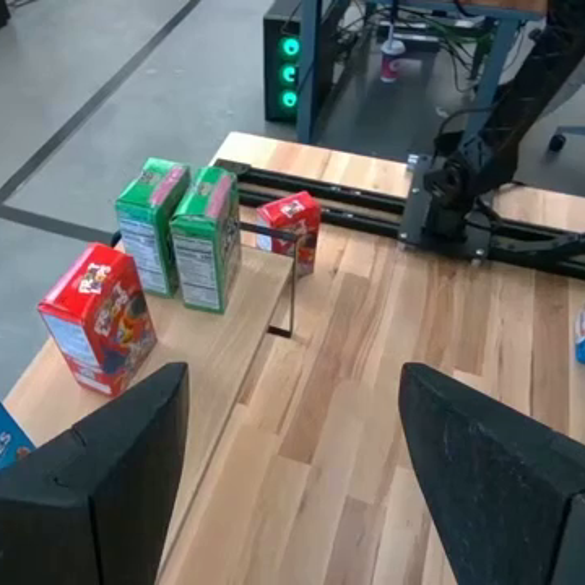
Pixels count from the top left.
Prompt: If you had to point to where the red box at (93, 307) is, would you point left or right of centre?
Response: Left

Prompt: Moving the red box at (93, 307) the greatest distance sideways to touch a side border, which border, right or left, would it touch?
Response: Right

